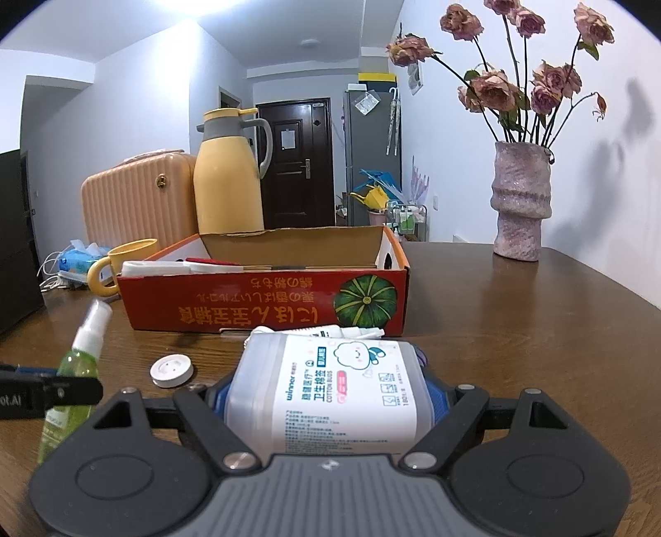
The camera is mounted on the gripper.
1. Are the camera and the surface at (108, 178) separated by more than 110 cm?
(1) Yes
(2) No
(2)
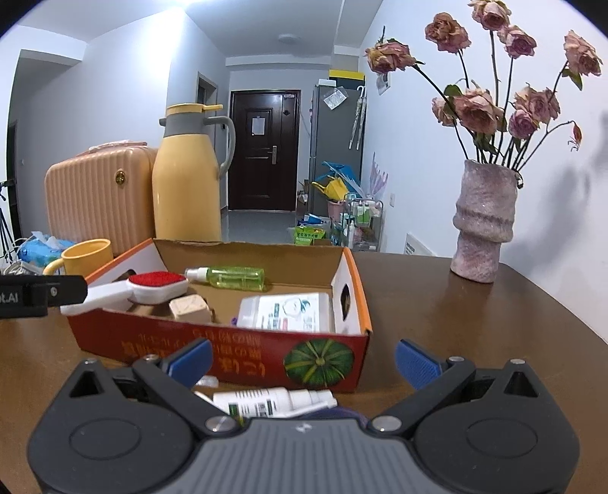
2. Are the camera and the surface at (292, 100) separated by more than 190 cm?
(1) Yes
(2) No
(1)
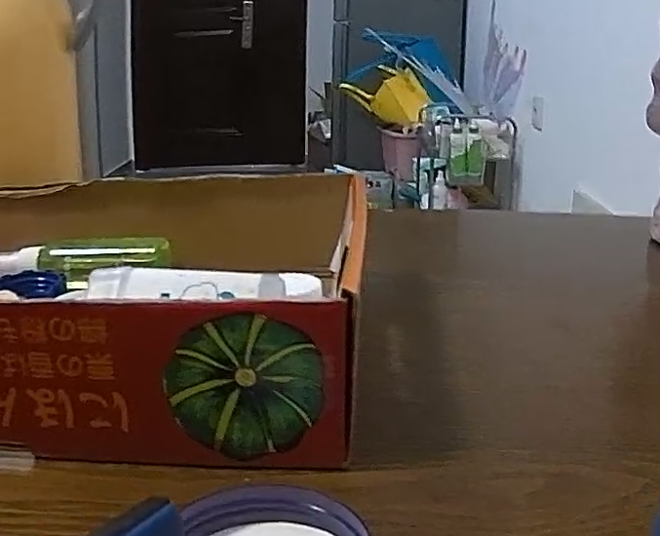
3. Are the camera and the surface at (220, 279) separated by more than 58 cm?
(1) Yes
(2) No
(2)
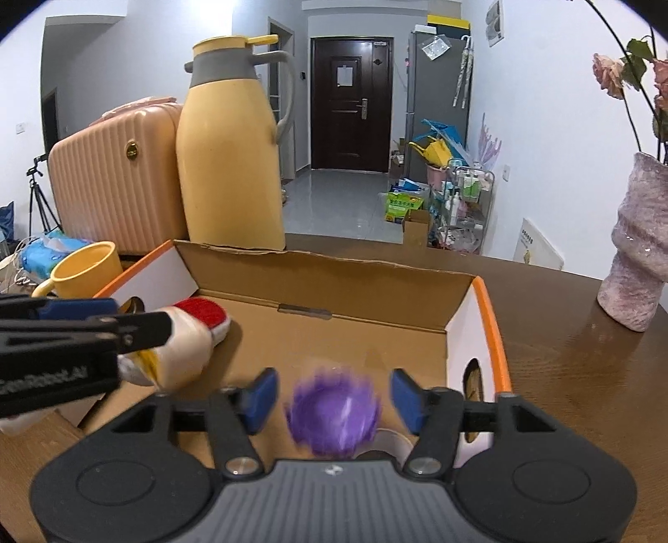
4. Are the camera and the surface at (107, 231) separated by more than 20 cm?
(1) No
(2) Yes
(2)
